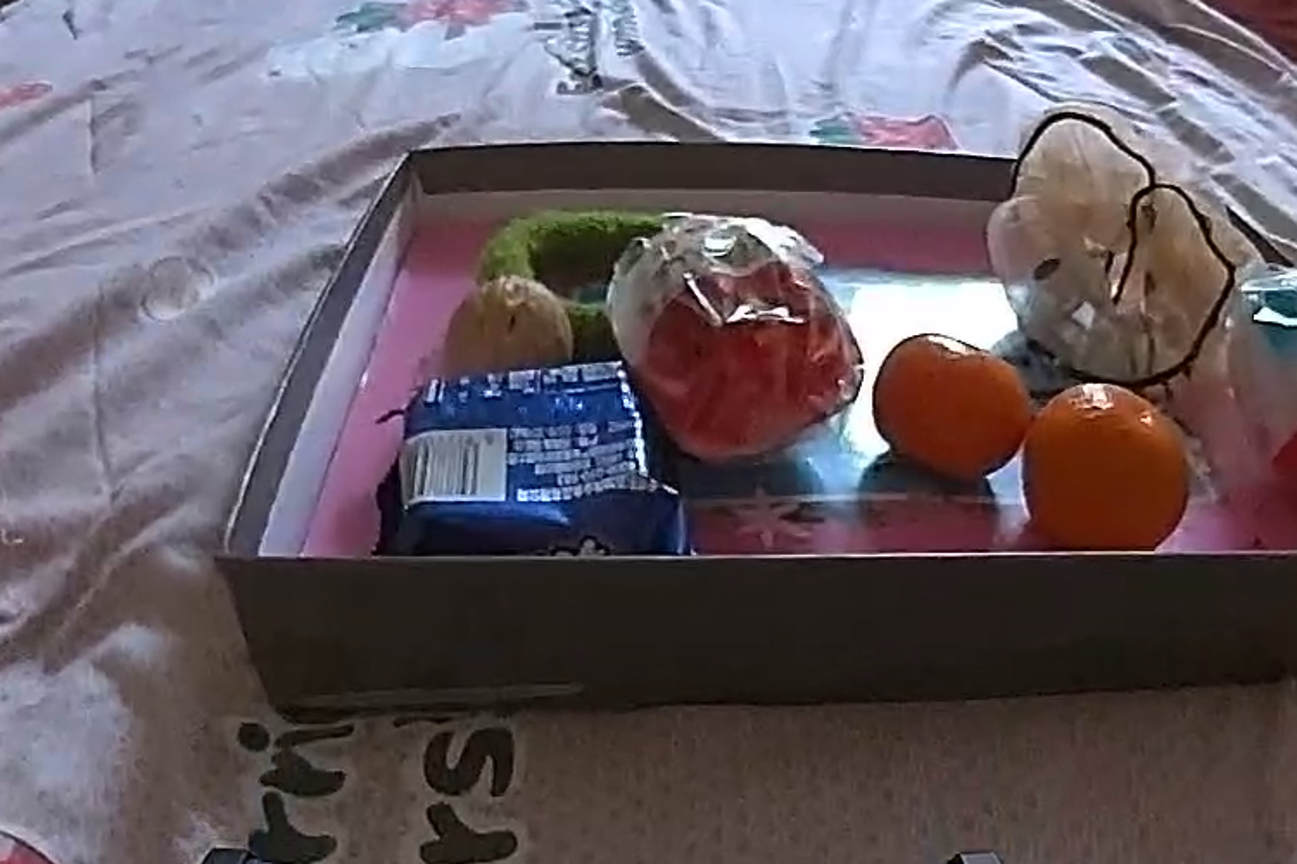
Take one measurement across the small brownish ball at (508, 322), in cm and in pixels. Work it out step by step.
Real span ~ 3.1 cm
Edge pixels: (446, 331), (569, 315)
Span in pixels = sqrt((569 - 446)**2 + (331 - 315)**2) = 124 px
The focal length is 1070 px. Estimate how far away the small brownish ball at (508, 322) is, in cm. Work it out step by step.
Distance from the camera = focal length * real span / span in pixels = 1070 * 3.1 / 124 = 26.8 cm
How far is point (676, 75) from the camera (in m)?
0.485
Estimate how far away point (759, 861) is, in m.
0.174
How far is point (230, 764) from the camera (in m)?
0.189
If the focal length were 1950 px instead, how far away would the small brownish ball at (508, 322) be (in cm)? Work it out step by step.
Distance from the camera = focal length * real span / span in pixels = 1950 * 3.1 / 124 = 48.8 cm
